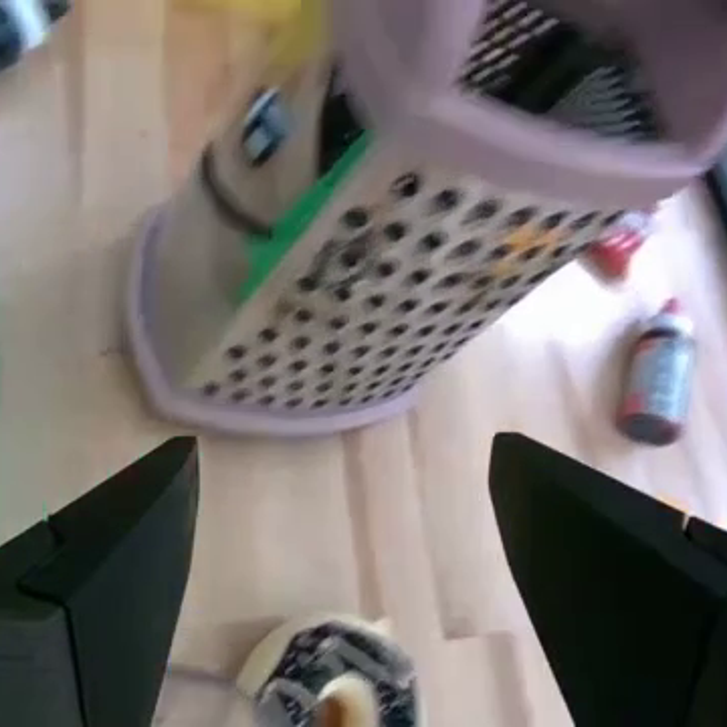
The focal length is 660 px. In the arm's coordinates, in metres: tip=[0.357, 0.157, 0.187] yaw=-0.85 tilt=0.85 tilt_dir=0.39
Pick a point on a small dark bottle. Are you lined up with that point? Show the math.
Small dark bottle: pixel (661, 366)
Going straight down, the gripper lands at: (161, 588)
Offset right in the picture ≈ 0.308 m
Offset up in the picture ≈ 0.147 m
Picture right, in the arm's axes = (cos(yaw), sin(yaw)) = (cos(-0.85), sin(-0.85)) = (0.660, -0.751)
Picture up, in the arm's axes = (-sin(yaw), cos(yaw)) = (0.751, 0.660)
Move = offset right · picture right + offset up · picture up = 0.308 · (0.660, -0.751) + 0.147 · (0.751, 0.660) = (0.314, -0.134) m
Target = tip + move = (0.357, 0.157) + (0.314, -0.134) = (0.671, 0.023) m
Length of the move = √(0.314² + (-0.134)²) = 0.341 m
Lined up (within 0.02 m)? 0.341 ≥ 0.02, so no
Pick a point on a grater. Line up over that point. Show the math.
Grater: pixel (455, 130)
Going straight down, the gripper lands at: (161, 588)
Offset right in the picture ≈ 0.027 m
Offset up in the picture ≈ 0.083 m
Picture right, in the arm's axes = (cos(yaw), sin(yaw)) = (cos(-0.85), sin(-0.85)) = (0.660, -0.751)
Picture up, in the arm's axes = (-sin(yaw), cos(yaw)) = (0.751, 0.660)
Move = offset right · picture right + offset up · picture up = 0.027 · (0.660, -0.751) + 0.083 · (0.751, 0.660) = (0.080, 0.035) m
Target = tip + move = (0.357, 0.157) + (0.080, 0.035) = (0.437, 0.192) m
Length of the move = √(0.080² + 0.035²) = 0.087 m
Lined up to begin with (within 0.02 m)? 0.087 ≥ 0.02, so no
